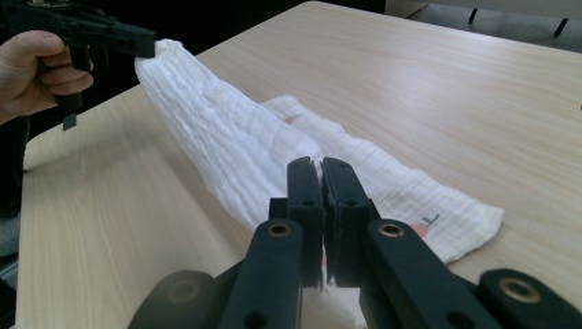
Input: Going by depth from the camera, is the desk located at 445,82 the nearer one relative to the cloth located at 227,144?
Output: No
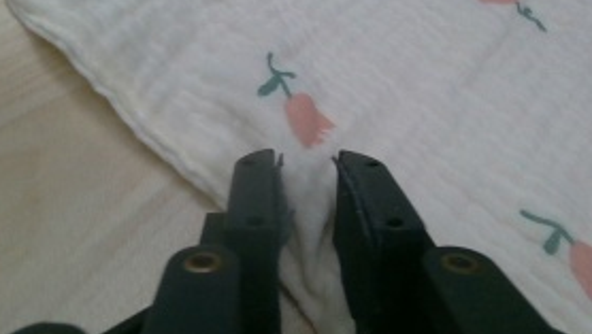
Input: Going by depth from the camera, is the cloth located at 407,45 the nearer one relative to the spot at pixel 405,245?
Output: No
